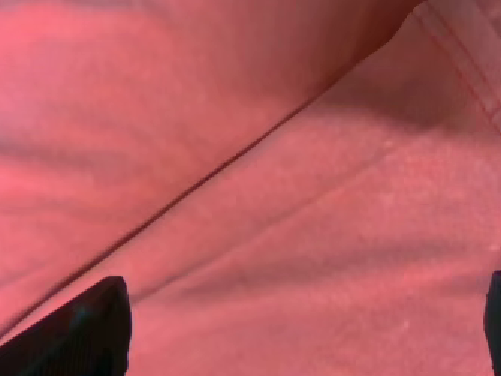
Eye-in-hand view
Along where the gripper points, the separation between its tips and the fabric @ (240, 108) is 12.9cm.
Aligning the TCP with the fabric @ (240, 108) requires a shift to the left.
